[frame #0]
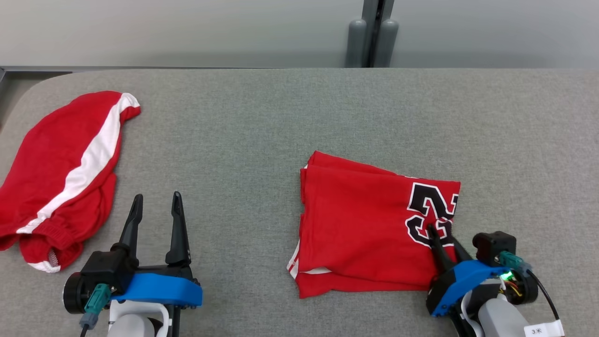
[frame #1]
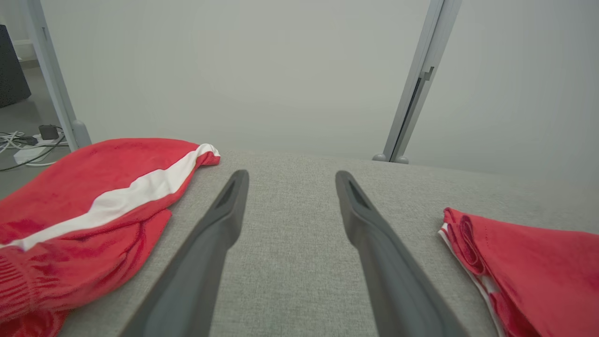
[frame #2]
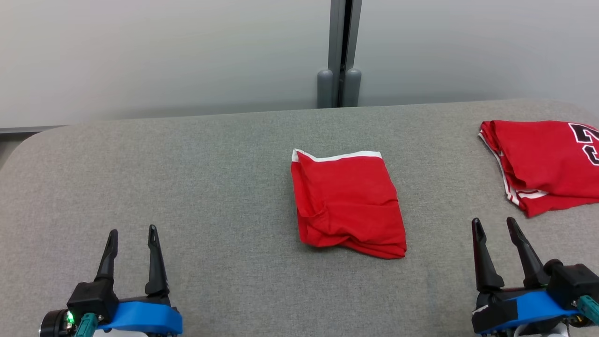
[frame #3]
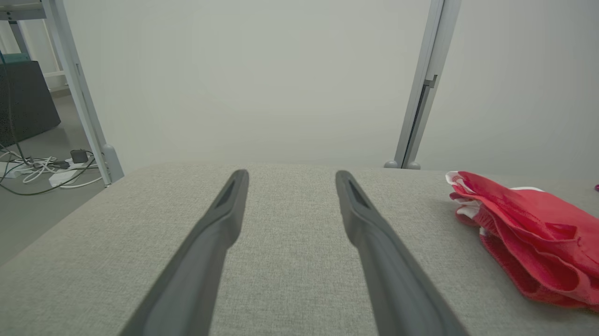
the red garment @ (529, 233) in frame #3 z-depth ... 19 centimetres
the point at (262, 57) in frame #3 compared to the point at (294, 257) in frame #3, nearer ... the point at (294, 257) in frame #3
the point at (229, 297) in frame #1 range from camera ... 17 centimetres
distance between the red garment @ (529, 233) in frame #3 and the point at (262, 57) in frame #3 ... 62 centimetres
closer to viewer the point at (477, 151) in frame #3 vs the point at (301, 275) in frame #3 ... the point at (301, 275) in frame #3
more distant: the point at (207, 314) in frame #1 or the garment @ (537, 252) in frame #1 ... the garment @ (537, 252) in frame #1
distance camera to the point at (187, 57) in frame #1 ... 60 centimetres
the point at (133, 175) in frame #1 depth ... 25 centimetres
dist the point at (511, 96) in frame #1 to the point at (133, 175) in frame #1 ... 85 centimetres
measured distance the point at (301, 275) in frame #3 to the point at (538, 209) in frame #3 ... 23 centimetres
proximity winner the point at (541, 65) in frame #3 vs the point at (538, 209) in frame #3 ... the point at (538, 209) in frame #3
